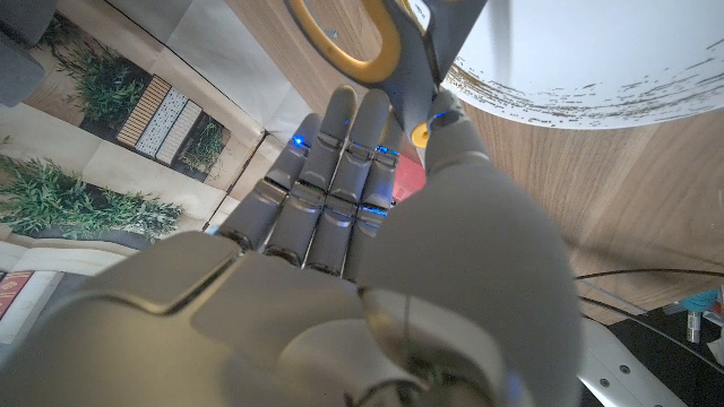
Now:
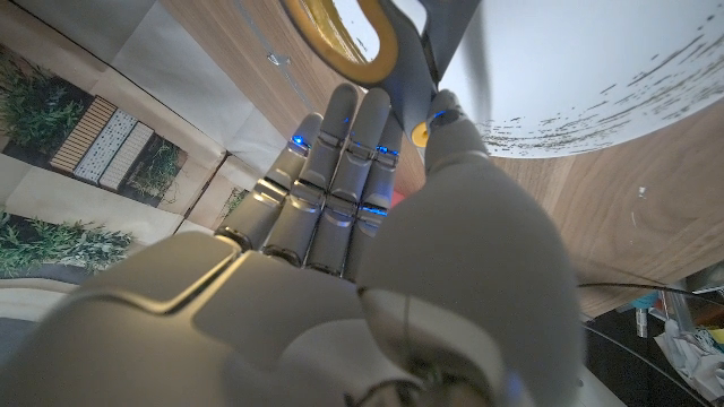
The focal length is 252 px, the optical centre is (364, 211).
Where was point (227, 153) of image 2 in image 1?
[266, 132]
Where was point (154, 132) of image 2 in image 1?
[202, 111]
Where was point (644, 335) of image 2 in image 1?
[695, 340]
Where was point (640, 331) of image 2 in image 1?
[691, 336]
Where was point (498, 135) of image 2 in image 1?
[565, 104]
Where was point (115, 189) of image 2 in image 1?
[169, 163]
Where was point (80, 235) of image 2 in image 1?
[141, 205]
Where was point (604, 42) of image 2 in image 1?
out of view
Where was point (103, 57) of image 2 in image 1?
[160, 37]
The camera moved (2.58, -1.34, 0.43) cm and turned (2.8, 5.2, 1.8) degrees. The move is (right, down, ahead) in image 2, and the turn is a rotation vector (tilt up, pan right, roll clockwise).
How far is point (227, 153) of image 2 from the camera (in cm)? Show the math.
Match in image 1: (266, 132)
Lens distortion: small
Corrected for the turn = (266, 132) rotated by (-2.8, -5.2, -1.8) degrees = (238, 146)
Shift in x = 238 − 227 = 11 px
Pixels from centre = 238 − 364 = -126 px
Depth = (focal length × move right − pixels from centre × move ahead) / shift = (252 × 2.58 − (-126) × 0.43) / 11 = (650.16 − (-54.18)) / 11 = 704.34 / 11 = 64.0 cm
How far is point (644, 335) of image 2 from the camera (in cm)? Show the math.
Match in image 1: (695, 340)
Lens distortion: small, but non-square pixels can throw off triangulation
Depth by eye ≈ 125.9 cm
